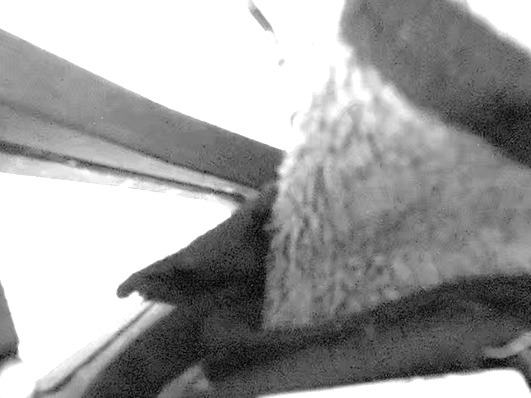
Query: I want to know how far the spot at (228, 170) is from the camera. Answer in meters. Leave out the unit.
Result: 0.089
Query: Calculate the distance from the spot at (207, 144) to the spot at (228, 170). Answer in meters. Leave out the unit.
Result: 0.006
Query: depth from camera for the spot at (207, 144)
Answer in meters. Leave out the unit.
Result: 0.085
